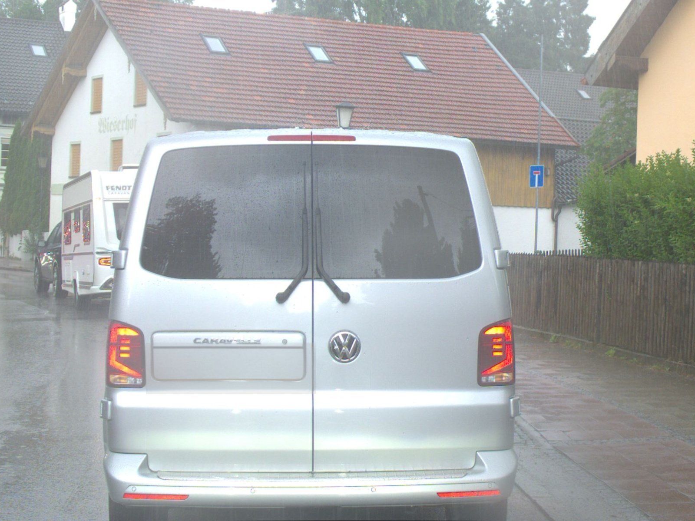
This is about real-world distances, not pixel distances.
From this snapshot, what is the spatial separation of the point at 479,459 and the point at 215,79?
42.6m

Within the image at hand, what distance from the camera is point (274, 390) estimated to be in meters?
6.20

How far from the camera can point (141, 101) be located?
50850 millimetres

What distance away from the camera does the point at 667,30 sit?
893 inches

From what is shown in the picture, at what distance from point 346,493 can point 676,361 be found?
990 centimetres

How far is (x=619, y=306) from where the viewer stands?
17.2m

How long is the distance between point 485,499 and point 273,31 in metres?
47.2

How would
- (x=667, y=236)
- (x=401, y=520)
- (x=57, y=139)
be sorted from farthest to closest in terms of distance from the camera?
1. (x=57, y=139)
2. (x=667, y=236)
3. (x=401, y=520)

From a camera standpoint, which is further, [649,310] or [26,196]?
[26,196]

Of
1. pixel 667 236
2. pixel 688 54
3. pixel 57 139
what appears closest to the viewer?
pixel 667 236

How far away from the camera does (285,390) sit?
6.20 metres

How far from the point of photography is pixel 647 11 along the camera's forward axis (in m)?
22.2

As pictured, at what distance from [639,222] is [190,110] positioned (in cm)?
3040

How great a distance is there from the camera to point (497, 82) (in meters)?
54.2

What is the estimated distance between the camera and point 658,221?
1628 centimetres

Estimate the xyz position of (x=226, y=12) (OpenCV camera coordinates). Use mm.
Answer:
(-4276, -8734, 52711)

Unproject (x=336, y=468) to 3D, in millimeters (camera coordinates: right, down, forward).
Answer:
(-45, 861, 6213)

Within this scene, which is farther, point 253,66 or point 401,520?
point 253,66

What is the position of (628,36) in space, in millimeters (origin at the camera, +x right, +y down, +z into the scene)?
(4272, -3383, 22605)

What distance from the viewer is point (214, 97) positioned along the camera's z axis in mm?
47090

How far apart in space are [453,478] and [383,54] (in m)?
48.0

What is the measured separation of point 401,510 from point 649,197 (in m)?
10.8

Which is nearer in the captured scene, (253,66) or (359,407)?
(359,407)
